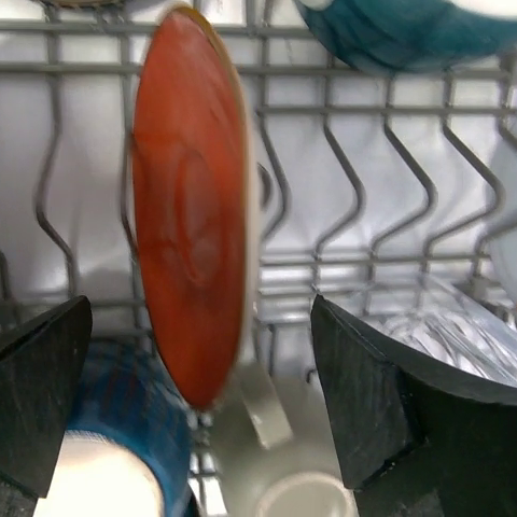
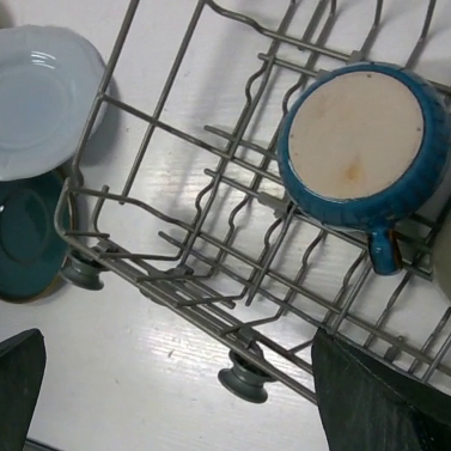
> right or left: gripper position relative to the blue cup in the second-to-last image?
left
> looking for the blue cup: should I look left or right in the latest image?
right
